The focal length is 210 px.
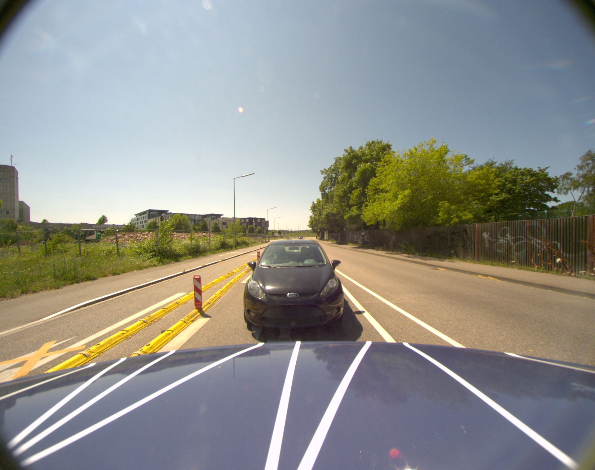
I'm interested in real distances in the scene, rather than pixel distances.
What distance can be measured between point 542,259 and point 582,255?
3.56 feet

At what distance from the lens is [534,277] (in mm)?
7659

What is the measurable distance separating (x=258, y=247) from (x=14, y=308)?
24610 mm

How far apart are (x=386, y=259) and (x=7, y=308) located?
54.8ft

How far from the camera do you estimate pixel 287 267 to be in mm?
5644

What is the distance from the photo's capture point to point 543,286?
6444 mm

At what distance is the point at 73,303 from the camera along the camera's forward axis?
17.7 feet

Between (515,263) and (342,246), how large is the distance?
775 inches

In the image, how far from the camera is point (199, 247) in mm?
16518

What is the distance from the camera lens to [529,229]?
28.2 feet

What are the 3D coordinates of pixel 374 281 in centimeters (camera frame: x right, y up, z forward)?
(274, -159, 759)

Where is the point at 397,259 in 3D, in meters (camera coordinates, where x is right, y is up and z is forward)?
(6.58, -1.45, 13.91)

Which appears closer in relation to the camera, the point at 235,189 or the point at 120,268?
the point at 120,268

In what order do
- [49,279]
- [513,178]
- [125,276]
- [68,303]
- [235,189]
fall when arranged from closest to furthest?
1. [68,303]
2. [49,279]
3. [125,276]
4. [235,189]
5. [513,178]

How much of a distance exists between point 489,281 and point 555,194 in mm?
70153

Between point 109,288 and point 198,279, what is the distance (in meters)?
2.70

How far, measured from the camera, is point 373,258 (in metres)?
15.3

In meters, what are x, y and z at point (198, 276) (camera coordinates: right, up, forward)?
(-4.49, -1.73, 9.35)

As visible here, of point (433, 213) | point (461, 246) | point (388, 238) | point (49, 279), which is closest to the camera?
point (49, 279)

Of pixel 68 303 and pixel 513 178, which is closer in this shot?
pixel 68 303

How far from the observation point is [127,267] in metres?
9.64

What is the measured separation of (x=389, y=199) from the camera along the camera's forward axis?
15081mm
